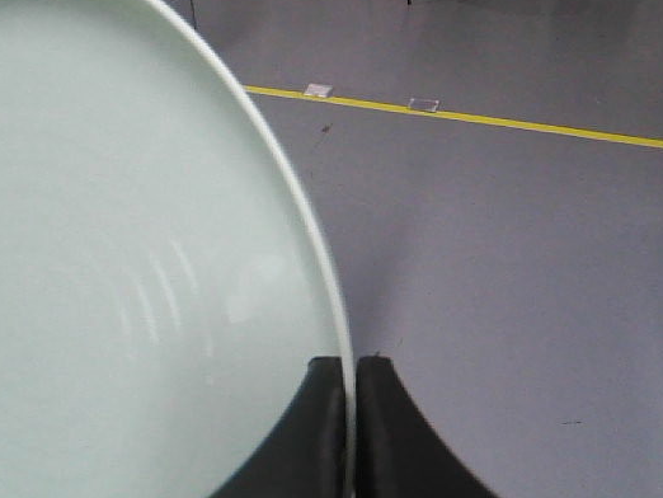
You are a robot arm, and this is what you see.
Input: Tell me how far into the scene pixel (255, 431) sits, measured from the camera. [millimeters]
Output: 140
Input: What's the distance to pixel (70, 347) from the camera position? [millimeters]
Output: 155
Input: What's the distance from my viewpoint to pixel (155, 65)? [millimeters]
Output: 138
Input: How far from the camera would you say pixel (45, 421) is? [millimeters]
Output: 158
